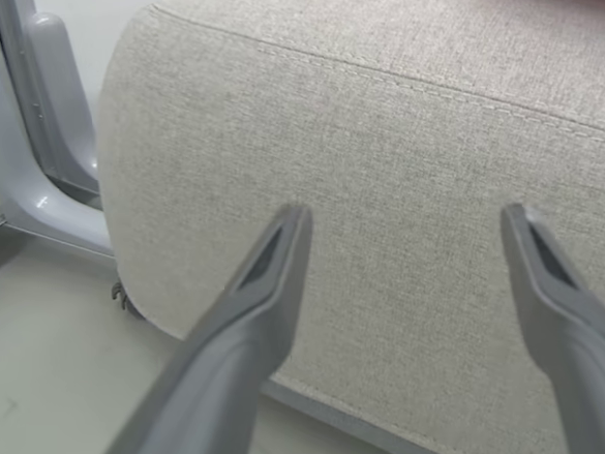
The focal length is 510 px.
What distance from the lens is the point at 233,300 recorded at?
8.8 cm

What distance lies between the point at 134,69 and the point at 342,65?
0.13 meters

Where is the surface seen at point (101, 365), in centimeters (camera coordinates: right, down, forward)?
(-17.5, 12.3, 51.4)

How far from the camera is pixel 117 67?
0.31 m

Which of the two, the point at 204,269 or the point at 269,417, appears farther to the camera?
the point at 269,417

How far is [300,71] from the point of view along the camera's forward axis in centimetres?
24.4

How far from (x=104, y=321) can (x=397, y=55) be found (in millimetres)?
432

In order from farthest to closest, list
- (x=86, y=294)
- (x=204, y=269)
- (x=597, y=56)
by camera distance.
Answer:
1. (x=86, y=294)
2. (x=204, y=269)
3. (x=597, y=56)

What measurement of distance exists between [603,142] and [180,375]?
18.2 cm

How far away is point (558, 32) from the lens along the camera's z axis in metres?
0.21

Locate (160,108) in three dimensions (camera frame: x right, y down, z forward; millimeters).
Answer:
(-74, -64, 288)

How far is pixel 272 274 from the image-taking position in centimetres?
9.1

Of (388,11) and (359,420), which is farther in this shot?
(359,420)

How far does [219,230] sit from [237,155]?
0.162ft

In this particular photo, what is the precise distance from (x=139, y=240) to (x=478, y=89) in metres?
0.23

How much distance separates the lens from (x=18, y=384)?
50.4 cm

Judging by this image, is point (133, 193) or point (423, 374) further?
point (133, 193)

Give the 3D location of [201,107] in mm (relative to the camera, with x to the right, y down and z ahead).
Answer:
(-50, -61, 270)

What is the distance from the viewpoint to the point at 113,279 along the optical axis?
59.7cm

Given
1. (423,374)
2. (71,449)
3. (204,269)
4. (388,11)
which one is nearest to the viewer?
(388,11)

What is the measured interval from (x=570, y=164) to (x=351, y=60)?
0.11 metres

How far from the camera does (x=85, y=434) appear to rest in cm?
46.4

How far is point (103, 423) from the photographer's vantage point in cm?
47.0
